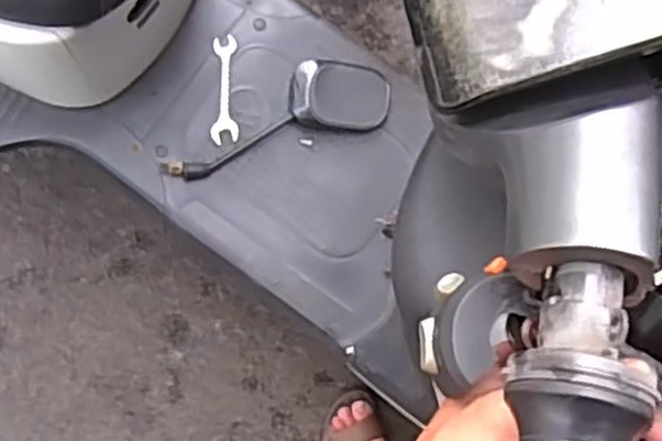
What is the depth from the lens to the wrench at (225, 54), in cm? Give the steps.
Opposite edges: (224, 35), (224, 146)
Physical span across the view ~ 14.0 cm
Span in pixels = 146 - 35 = 111 px
Focal length ~ 830 px
Distance = focal length * physical span / span in pixels = 830 * 14.0 / 111 = 104.7 cm
